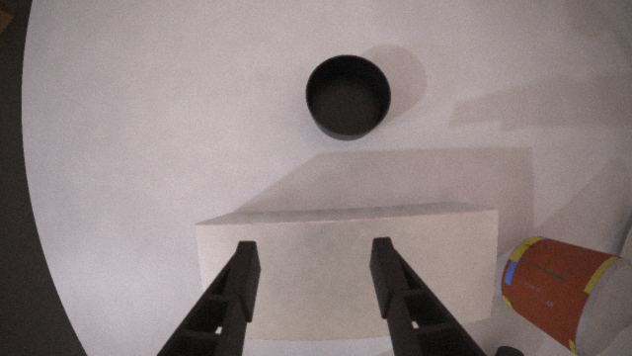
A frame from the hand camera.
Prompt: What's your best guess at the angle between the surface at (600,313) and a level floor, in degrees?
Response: 0

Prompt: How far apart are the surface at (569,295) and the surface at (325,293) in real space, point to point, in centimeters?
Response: 16

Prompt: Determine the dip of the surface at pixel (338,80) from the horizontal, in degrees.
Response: 1

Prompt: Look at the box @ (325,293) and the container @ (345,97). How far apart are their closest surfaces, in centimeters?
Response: 5

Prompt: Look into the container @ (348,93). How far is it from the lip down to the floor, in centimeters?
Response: 3

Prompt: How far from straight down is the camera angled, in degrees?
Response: 3

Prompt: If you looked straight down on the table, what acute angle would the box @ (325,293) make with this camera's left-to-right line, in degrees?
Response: 3

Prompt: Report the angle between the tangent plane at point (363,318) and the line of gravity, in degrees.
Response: 90

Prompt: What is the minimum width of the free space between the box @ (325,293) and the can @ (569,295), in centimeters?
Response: 5

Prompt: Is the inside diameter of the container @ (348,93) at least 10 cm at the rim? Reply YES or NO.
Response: NO

